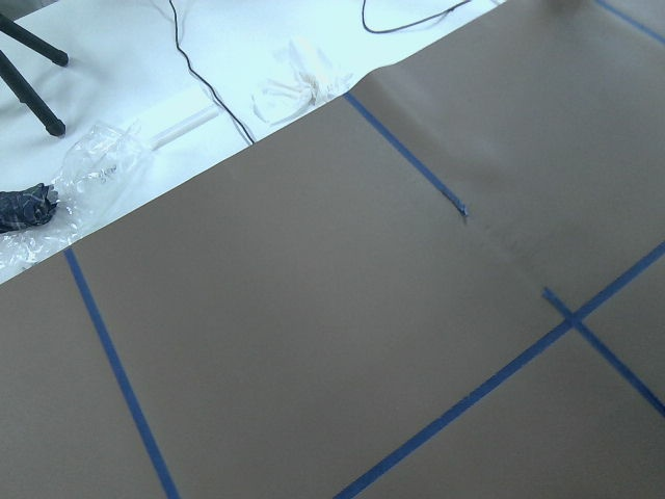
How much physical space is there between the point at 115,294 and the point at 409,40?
66.2 cm

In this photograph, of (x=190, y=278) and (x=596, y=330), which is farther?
(x=190, y=278)

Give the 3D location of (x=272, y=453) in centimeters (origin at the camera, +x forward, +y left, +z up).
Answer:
(44.1, 5.5, -18.4)

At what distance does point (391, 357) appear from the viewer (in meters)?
0.477

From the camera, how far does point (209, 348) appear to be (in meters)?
0.495

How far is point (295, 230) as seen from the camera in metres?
0.556

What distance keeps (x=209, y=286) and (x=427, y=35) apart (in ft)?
2.048

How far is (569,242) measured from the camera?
0.522m

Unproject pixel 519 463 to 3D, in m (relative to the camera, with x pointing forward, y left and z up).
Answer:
(0.422, -0.163, -0.184)

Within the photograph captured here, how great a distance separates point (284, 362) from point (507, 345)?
8.67 inches

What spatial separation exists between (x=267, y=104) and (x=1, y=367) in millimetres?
538

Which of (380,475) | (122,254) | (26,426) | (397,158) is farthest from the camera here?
(397,158)

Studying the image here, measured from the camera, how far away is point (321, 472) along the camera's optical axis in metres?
0.431

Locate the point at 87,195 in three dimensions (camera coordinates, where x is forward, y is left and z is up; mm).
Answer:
(707, 359, 83)

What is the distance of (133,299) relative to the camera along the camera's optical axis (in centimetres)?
52.9

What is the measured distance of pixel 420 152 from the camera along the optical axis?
1.959ft

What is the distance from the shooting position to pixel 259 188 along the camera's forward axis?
1.932 feet

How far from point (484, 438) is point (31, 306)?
19.38 inches

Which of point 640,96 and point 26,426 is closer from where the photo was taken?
point 26,426

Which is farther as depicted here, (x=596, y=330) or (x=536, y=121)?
(x=536, y=121)

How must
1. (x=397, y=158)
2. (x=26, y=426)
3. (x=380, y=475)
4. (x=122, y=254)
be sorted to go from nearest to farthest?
(x=380, y=475) < (x=26, y=426) < (x=122, y=254) < (x=397, y=158)

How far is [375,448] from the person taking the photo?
43.7cm

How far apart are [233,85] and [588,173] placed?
581mm
